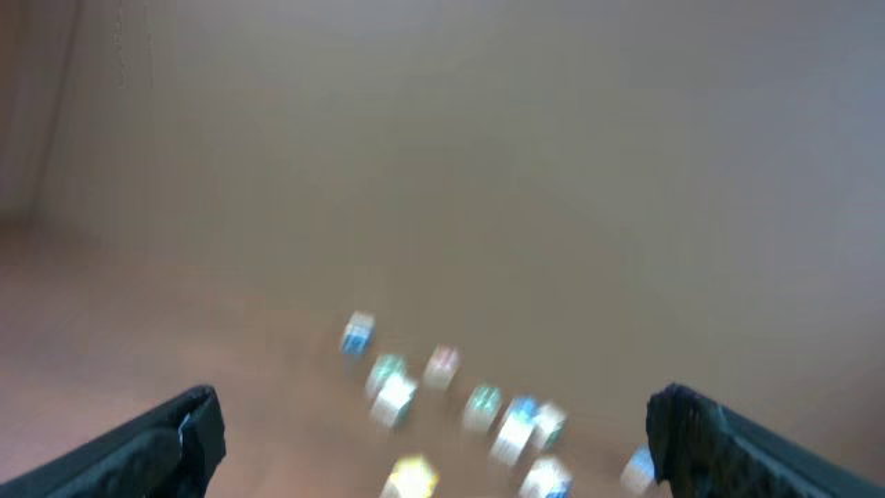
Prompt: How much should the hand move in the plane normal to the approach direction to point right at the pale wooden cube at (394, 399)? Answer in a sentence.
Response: The in-plane displacement from the gripper axis to the pale wooden cube at (394, 399) amounts to 5.3 cm to the left and 28.9 cm down.

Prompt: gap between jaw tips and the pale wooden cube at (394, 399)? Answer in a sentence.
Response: The straight-line distance between the gripper tips and the pale wooden cube at (394, 399) is 41.8 cm.

